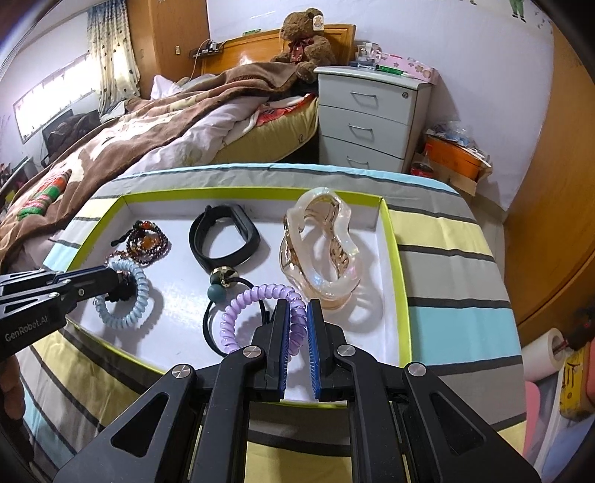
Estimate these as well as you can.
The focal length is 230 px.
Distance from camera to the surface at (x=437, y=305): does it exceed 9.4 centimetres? Yes.
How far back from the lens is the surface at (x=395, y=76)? Approx. 0.628 metres.
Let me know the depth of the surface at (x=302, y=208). Approx. 0.161 metres.
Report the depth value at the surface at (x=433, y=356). Approx. 0.119 metres.
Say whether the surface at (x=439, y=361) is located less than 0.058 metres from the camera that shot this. No.
